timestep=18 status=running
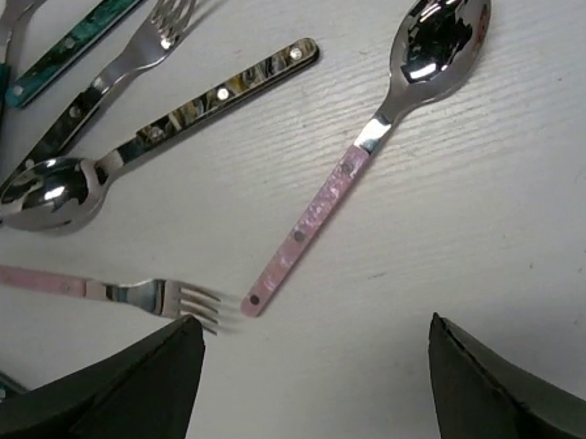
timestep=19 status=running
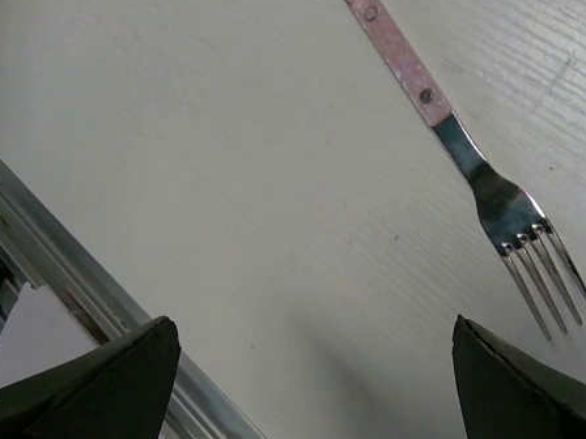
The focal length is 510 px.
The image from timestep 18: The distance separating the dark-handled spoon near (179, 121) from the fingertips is 19.3 cm.
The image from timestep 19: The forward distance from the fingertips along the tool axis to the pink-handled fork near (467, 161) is 9.4 cm.
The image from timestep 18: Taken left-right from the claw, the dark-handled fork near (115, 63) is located 12.6 cm to the left.
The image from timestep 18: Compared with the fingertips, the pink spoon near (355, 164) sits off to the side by 1.5 cm to the right.
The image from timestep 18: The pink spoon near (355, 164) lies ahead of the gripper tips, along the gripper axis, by 13.5 cm.
